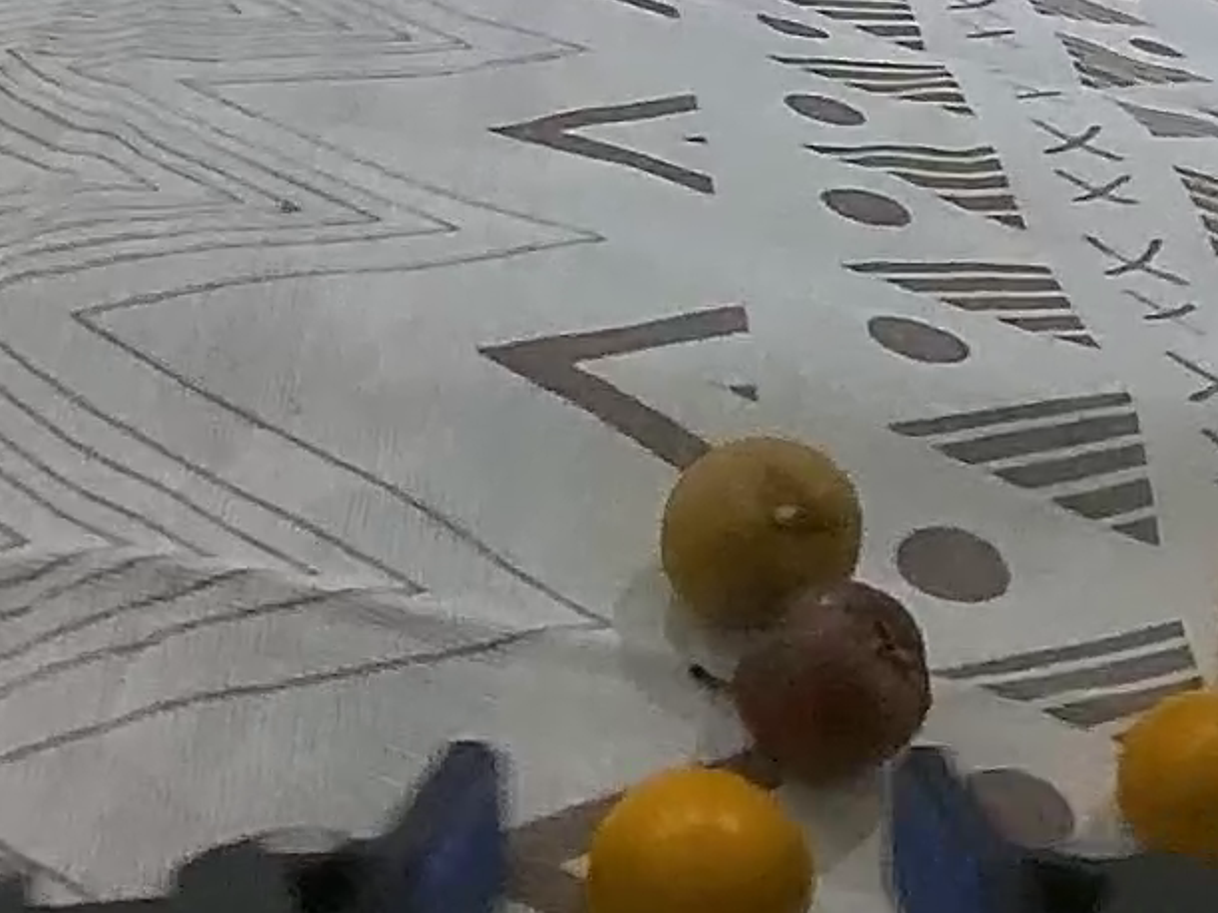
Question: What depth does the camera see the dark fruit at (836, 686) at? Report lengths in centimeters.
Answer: 18cm

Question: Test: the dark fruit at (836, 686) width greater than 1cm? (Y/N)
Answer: Y

